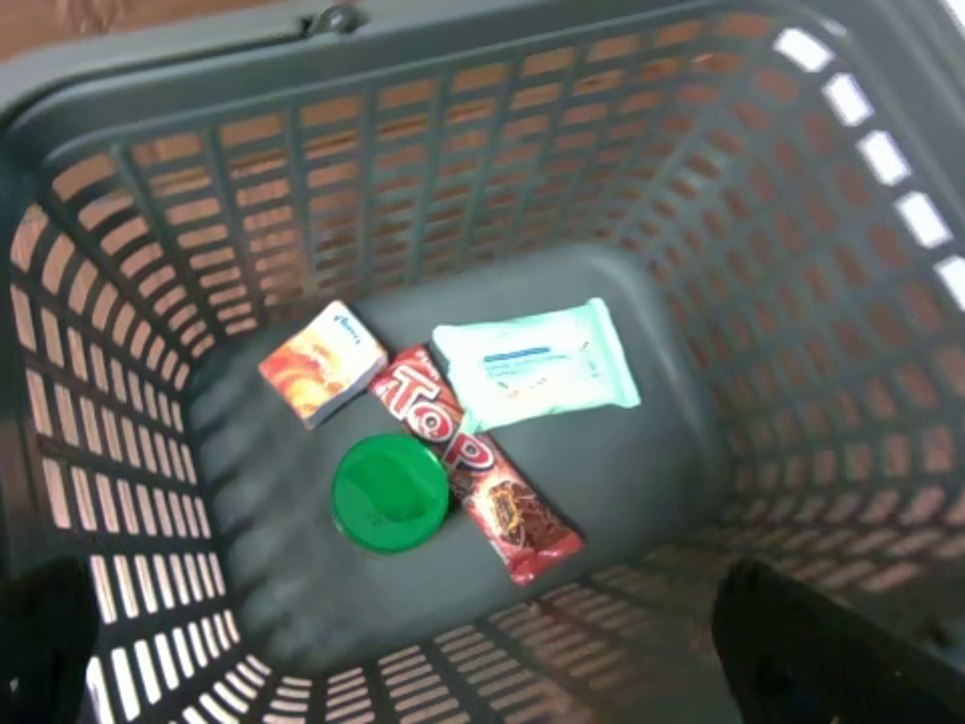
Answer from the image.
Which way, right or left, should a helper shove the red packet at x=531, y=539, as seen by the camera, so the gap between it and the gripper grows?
Right.
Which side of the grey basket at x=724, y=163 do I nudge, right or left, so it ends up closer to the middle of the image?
Right.
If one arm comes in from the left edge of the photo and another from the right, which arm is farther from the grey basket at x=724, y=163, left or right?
Left.
